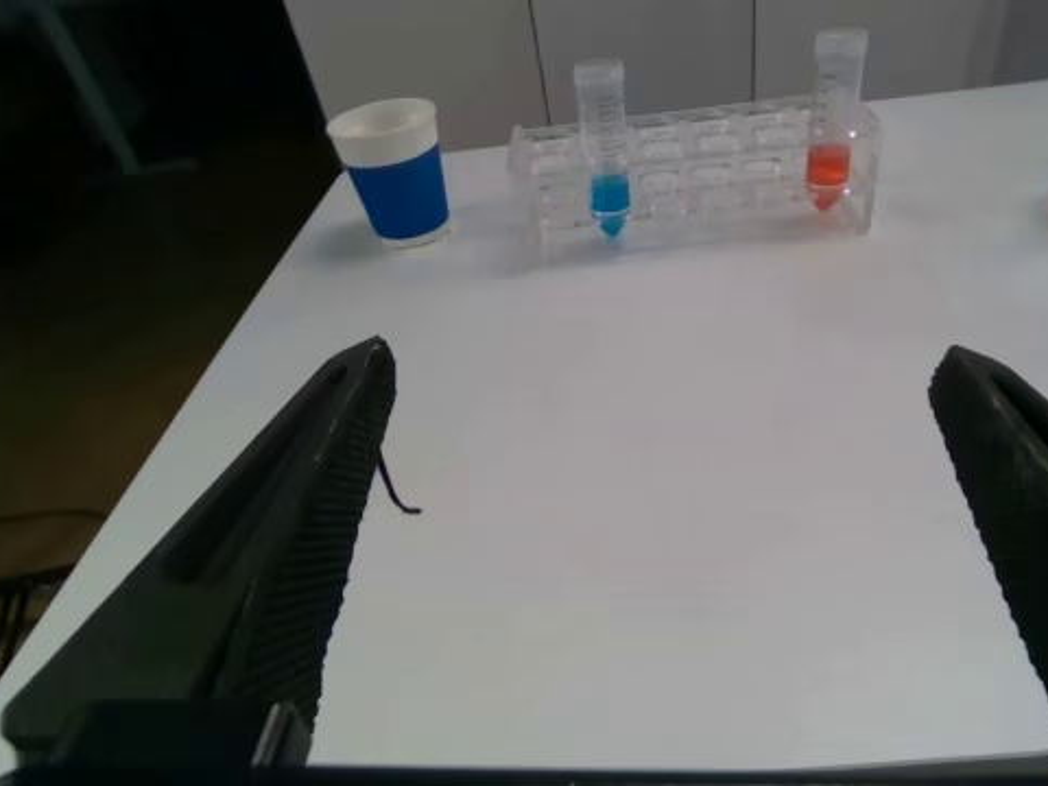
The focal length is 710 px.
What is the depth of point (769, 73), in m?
1.310
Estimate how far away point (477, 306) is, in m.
0.461
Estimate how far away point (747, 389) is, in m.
0.370
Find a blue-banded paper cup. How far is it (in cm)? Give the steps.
Location: (398, 199)
Opposite edges: (379, 100), (398, 246)
Size in pixels = √((398 - 379)² + (246 - 100)²) = 147 px
Real size ≈ 11.0 cm
Distance from the camera = focal length · real size / size in pixels = 710 · 11.0 / 147 = 53.1 cm
